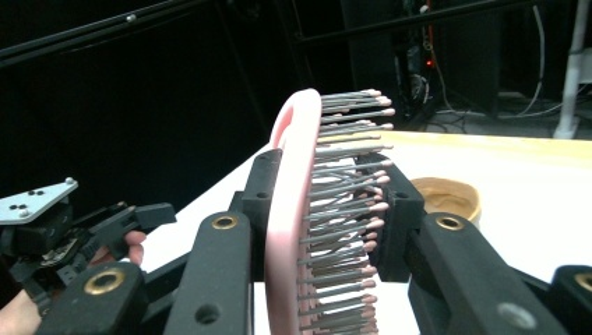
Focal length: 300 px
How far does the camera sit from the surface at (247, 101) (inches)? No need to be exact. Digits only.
57
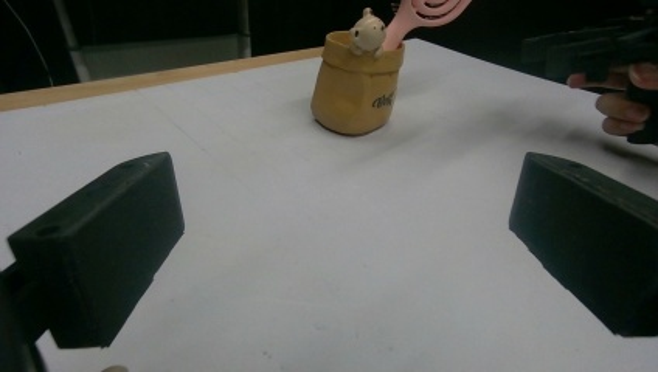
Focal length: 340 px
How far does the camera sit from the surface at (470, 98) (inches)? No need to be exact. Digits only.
17
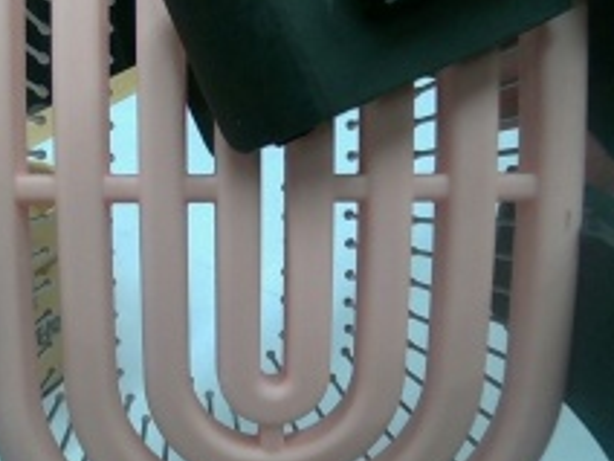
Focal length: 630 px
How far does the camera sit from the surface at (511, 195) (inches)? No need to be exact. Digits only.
3
